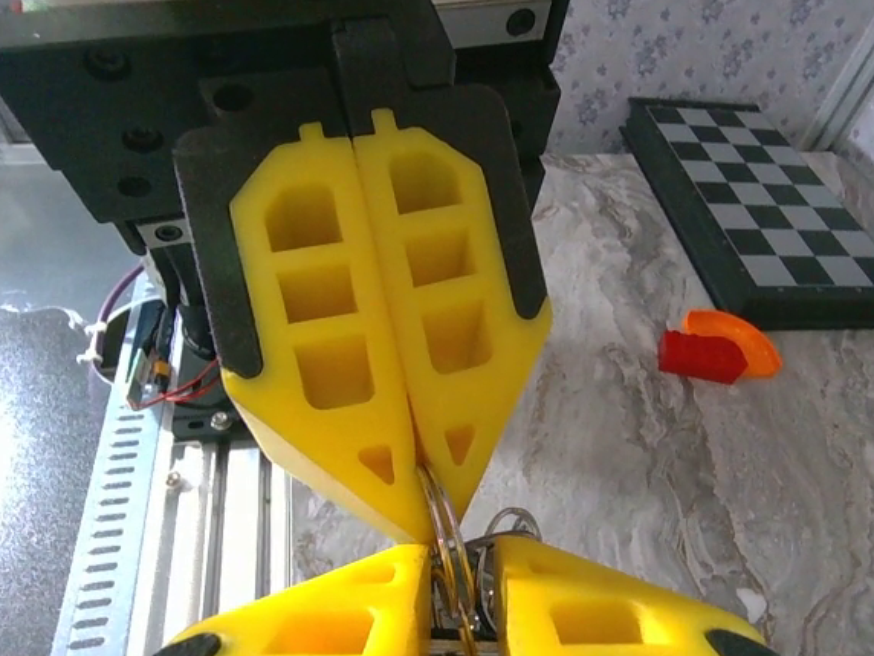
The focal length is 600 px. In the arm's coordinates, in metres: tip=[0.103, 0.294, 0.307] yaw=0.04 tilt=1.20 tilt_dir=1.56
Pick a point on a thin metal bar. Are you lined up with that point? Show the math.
Thin metal bar: pixel (471, 646)
Where the gripper would land, going straight down: (464, 569)
Error right in the picture ≈ 0.002 m
Error up in the picture ≈ -0.010 m
Picture right, in the arm's axes = (cos(yaw), sin(yaw)) = (cos(0.04), sin(0.04)) = (0.999, 0.040)
Picture up, in the arm's axes = (-sin(yaw), cos(yaw)) = (-0.040, 0.999)
Move = error right × picture right + error up × picture up = 0.002 × (0.999, 0.040) + (-0.010) × (-0.040, 0.999) = (0.002, -0.010) m
New position = tip + move = (0.103, 0.294) + (0.002, -0.010) = (0.105, 0.284) m
Distance to move = √(0.002² + (-0.010)²) = 0.010 m
Lined up (within 0.02 m)? 0.010 < 0.02, so yes
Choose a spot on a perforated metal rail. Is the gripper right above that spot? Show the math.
Perforated metal rail: pixel (119, 496)
Where the gripper would land, going straight down: (464, 569)
Error right in the picture ≈ -0.195 m
Error up in the picture ≈ 0.161 m
Picture right, in the arm's axes = (cos(yaw), sin(yaw)) = (cos(0.04), sin(0.04)) = (0.999, 0.040)
Picture up, in the arm's axes = (-sin(yaw), cos(yaw)) = (-0.040, 0.999)
Move = error right × picture right + error up × picture up = -0.195 × (0.999, 0.040) + 0.161 × (-0.040, 0.999) = (-0.201, 0.153) m
New position = tip + move = (0.103, 0.294) + (-0.201, 0.153) = (-0.098, 0.447) m
Distance to move = √((-0.201)² + 0.153²) = 0.253 m
Lined up (within 0.02 m)? 0.253 ≥ 0.02, so no
